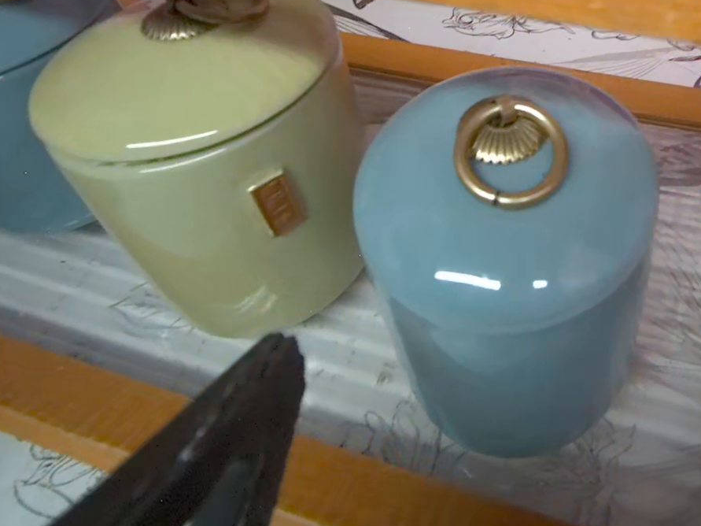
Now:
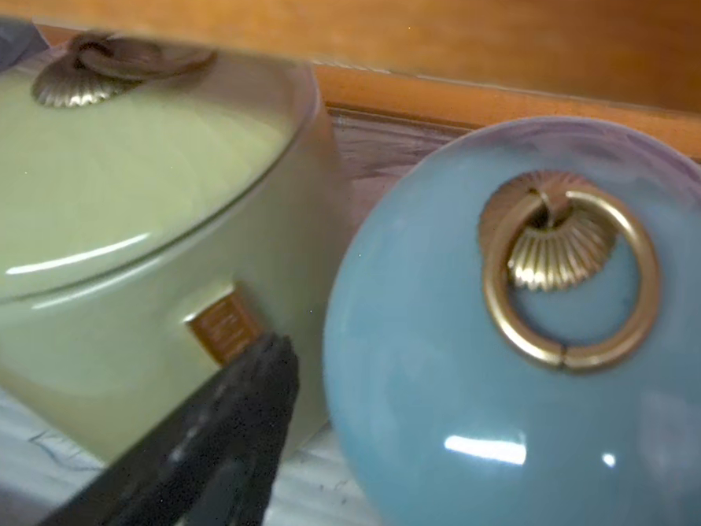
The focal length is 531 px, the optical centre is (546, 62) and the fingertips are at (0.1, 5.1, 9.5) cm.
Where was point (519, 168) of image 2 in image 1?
[488, 94]
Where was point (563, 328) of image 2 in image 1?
[503, 184]
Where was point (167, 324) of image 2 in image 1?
[238, 192]
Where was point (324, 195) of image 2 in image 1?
[344, 126]
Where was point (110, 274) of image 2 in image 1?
[201, 151]
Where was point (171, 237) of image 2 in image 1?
[242, 130]
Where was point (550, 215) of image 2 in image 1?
[502, 118]
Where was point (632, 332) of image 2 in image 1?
[546, 186]
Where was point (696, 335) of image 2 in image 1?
[592, 191]
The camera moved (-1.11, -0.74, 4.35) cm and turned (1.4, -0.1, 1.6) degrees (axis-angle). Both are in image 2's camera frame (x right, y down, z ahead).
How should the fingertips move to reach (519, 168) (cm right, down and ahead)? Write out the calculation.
Match in image 1: (488, 94)
Lens distortion: small
With the camera's turn undone = (488, 94) rotated by (-1.4, 0.1, -1.6) degrees = (490, 109)
Shift in y = 109 − 168 = -59 px
Pixels from centre = 109 − 62 = 47 px
Depth = (focal length × move down − pixels from centre × move ahead) / shift = (531 × (-0.74) − 47 × 4.35) / (-59) = (-392.94 − 204.45) / (-59) = -597.39 / (-59) = 10.1 cm
Right of the camera = (x − centre x) × depth / focal length = (519 − 546) × 10.1 / 531 = -0.5 cm
Down from the camera = (y − centre y) × depth / focal length = (168 − 62) × 10.1 / 531 = 2.0 cm
Offset = (right, down, depth) − fingertips = (-0.5, 2.0, 10.1) − (0.1, 5.1, 9.5) = (-0.6, -3.1, 0.6) cm
Between the fingers? no
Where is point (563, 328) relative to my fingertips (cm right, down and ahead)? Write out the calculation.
Match in image 1: (503, 184)
Lens distortion: small
With the camera's turn undone = (503, 184) rotated by (-1.4, 0.1, -1.6) degrees = (507, 199)
Shift in y = 199 − 328 = -129 px
Pixels from centre = 199 − 62 = 137 px
Depth = (focal length × move down − pixels from centre × move ahead) / shift = (531 × (-0.74) − 137 × 4.35) / (-129) = (-392.94 − 595.95) / (-129) = -988.89 / (-129) = 7.7 cm
Right of the camera ≈ 0.3 cm
Down from the camera ≈ 3.6 cm
Offset = (right, down, depth) − fingertips = (0.3, 3.6, 7.7) − (0.1, 5.1, 9.5) = (0.2, -1.5, -1.8) cm
Between the fingers? no
